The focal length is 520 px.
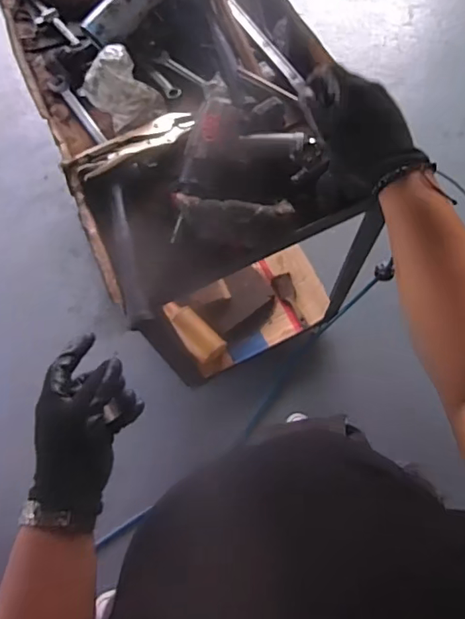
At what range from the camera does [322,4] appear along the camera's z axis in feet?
6.287

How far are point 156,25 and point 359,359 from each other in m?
1.022

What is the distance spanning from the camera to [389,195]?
18.69 inches

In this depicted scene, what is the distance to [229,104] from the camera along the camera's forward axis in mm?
787

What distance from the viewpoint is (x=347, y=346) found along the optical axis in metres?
1.518

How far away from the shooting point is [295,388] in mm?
1539

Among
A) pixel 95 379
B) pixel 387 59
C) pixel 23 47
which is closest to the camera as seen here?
pixel 95 379

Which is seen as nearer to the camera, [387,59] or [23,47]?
[23,47]

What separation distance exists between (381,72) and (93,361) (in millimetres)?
1422

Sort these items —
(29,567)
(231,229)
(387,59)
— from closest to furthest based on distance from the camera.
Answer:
(29,567), (231,229), (387,59)

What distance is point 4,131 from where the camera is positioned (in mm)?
1832

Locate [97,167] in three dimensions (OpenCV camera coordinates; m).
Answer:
(-0.202, -0.213, 0.781)

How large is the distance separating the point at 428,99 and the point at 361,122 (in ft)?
4.798

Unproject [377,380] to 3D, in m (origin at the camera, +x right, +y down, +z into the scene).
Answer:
(0.418, 0.204, 1.504)

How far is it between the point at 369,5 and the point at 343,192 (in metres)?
1.589

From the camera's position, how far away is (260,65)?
33.87 inches

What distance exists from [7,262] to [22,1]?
990 mm

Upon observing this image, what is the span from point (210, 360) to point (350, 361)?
1.350 ft

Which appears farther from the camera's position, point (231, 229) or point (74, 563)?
point (231, 229)

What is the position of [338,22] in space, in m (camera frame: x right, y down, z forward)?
(0.406, -1.098, 1.897)

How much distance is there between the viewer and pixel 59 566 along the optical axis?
46.9cm

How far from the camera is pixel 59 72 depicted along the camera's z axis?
87.9 cm

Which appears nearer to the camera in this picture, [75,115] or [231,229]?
[231,229]
